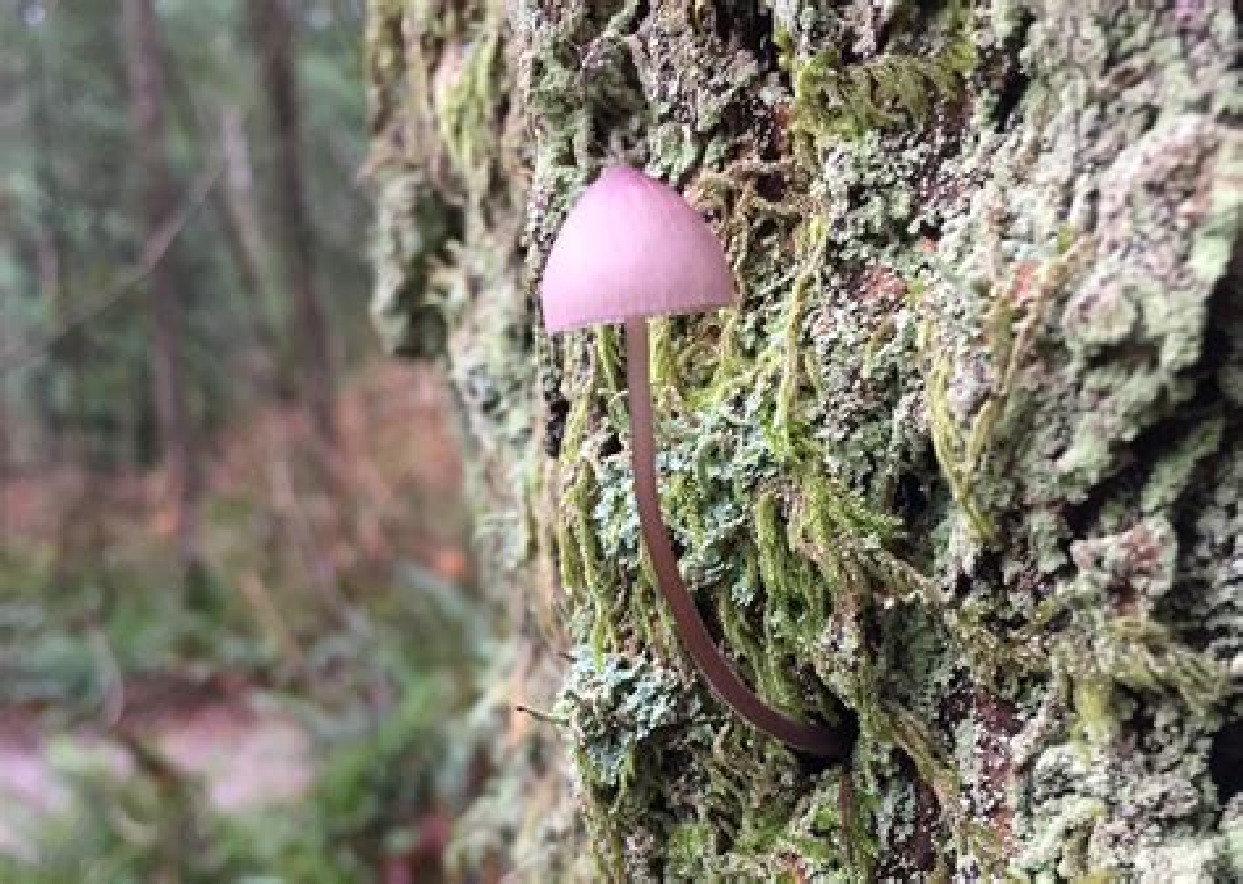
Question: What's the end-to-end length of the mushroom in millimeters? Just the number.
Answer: 46

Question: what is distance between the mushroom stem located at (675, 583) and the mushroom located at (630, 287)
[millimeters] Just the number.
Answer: 26

